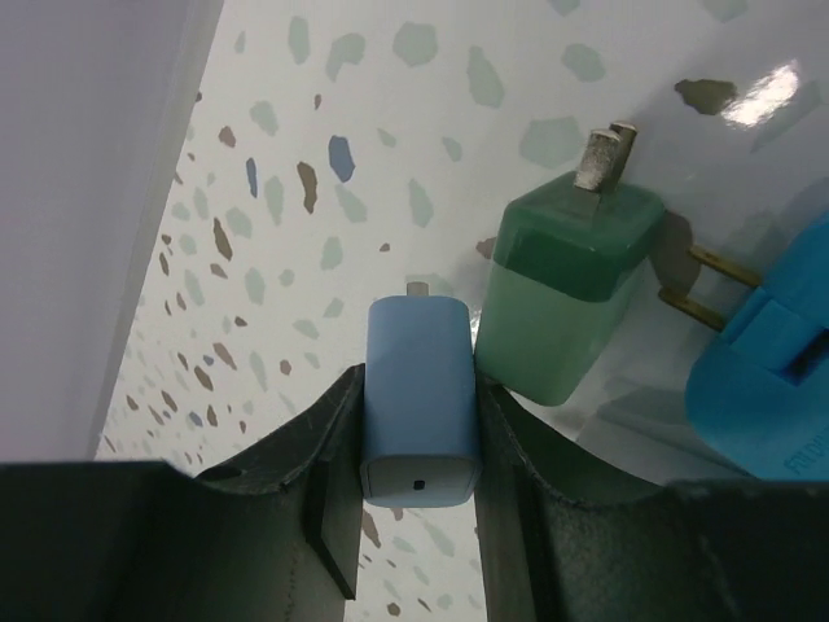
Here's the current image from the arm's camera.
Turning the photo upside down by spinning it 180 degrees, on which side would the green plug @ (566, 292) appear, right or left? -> left
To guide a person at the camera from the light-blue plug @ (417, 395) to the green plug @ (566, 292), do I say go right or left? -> right
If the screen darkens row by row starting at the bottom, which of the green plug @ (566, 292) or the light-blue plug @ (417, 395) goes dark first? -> the light-blue plug
